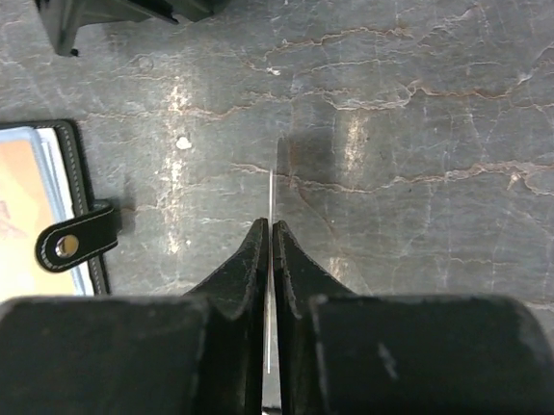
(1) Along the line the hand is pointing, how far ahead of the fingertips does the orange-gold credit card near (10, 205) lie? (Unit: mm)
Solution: Projected onto the approach axis, the distance from the fingertips to the orange-gold credit card near (10, 205) comes to 34 millimeters.
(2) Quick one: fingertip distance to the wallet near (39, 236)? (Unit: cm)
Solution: Measured at the fingertips, my distance to the wallet near (39, 236) is 9.4 centimeters.
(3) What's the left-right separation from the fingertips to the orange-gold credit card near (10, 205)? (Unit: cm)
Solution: The sideways correction needed to align the end effector with the orange-gold credit card near (10, 205) is 13.3 centimeters to the left.
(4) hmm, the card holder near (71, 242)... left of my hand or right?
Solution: In this image, the card holder near (71, 242) sits on the gripper's left.
